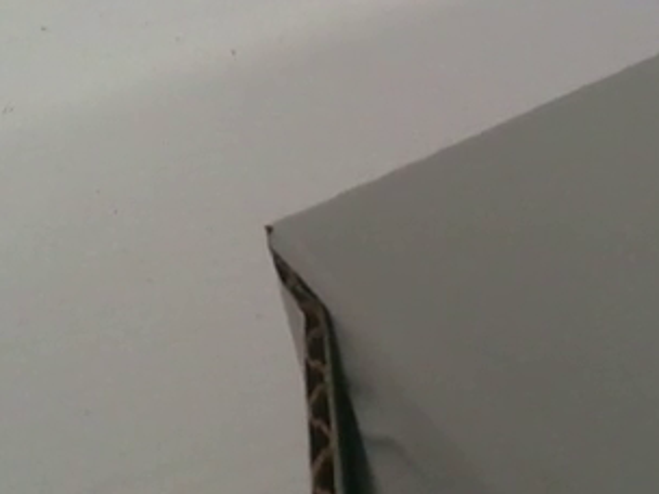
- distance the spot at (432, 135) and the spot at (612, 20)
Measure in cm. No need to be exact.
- I'd say 6 centimeters.
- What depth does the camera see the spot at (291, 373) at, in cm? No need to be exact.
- Maybe 15 centimeters.
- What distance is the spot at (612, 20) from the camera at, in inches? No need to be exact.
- Estimated at 8 inches.
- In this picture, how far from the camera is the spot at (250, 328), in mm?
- The depth is 155 millimeters.
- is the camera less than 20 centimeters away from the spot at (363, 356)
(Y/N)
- Y
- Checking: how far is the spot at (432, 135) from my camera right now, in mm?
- The depth is 179 millimeters.
